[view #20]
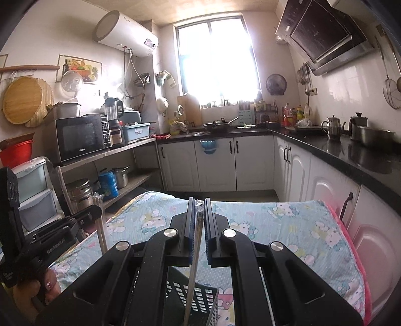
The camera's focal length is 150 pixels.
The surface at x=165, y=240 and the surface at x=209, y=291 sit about 15 cm from each other.
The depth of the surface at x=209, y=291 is 14 cm.
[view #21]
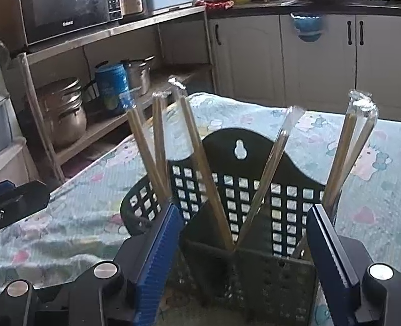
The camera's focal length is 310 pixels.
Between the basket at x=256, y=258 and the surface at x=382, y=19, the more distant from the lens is the surface at x=382, y=19.
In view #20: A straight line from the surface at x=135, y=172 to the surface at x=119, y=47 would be 152 cm long.
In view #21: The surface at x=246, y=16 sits 157 cm from the camera.
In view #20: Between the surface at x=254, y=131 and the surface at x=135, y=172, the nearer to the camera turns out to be the surface at x=254, y=131.
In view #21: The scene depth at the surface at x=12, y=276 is 35 cm.
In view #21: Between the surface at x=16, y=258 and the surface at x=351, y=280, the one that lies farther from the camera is the surface at x=16, y=258.
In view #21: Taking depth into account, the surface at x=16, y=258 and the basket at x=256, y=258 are 36 cm apart.
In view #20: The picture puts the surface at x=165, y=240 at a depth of 7 cm.
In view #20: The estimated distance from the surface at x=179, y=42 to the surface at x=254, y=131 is 195 cm.
